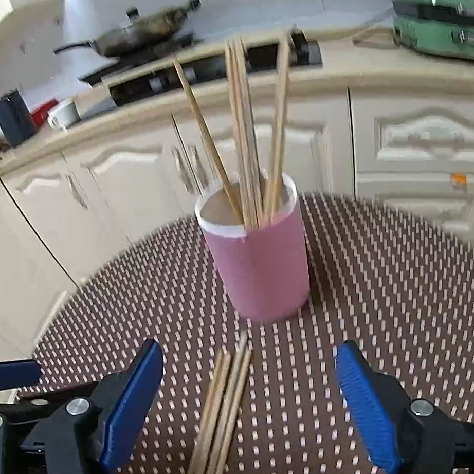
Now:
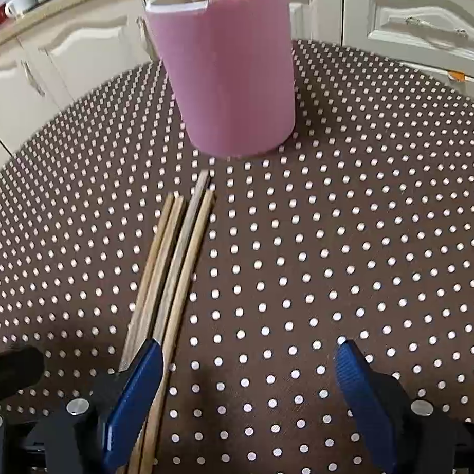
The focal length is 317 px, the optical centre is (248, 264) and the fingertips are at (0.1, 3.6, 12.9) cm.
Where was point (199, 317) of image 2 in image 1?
[244, 437]
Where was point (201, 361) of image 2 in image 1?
[246, 463]
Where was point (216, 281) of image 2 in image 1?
[255, 414]
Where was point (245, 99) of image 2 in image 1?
[271, 286]
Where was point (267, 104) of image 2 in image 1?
[288, 284]
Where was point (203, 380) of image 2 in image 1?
out of view
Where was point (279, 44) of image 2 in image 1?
[296, 250]
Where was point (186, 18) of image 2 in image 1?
[231, 242]
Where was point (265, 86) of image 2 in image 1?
[284, 277]
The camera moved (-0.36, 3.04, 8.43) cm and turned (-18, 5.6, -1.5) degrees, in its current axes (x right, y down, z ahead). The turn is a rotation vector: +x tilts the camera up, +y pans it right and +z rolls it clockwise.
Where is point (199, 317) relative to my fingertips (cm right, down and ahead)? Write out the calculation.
Same point in image 1: (244, 437)
Lens distortion: significant, but it mostly cancels in the depth
Corrected for the turn = (244, 437) rotated by (18, -5.6, 1.5) degrees = (212, 324)
Disparity in x = 212 − 199 = 13 px
Pixels from centre = 212 − 248 = -36 px
Depth = (focal length × move right − pixels from centre × move ahead) / disparity = (317 × (-0.36) − (-36) × 8.43) / 13 = (-114.12 − (-303.48)) / 13 = 189.36 / 13 = 14.6 cm
Right of the camera = (x − centre x) × depth / focal length = (199 − 248) × 14.6 / 317 = -2.3 cm
Down from the camera = (y − centre y) × depth / focal length = (317 − 264) × 14.6 / 317 = 2.4 cm
From the fingertips = (right, down, depth) − fingertips = (-2.3, 2.4, 14.6) − (0.1, 3.6, 12.9) = (-2.4, -1.2, 1.7) cm
Between the fingers? no
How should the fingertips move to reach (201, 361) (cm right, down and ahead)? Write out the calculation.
Same point in image 1: (246, 463)
Lens distortion: too large to triangulate
Depth ≈ 14.2 cm
Right of the camera ≈ -2.2 cm
Down from the camera ≈ 4.5 cm
From the fingertips = (right, down, depth) − fingertips = (-2.2, 4.5, 14.2) − (0.1, 3.6, 12.9) = (-2.3, 0.9, 1.3) cm
Between the fingers? maybe
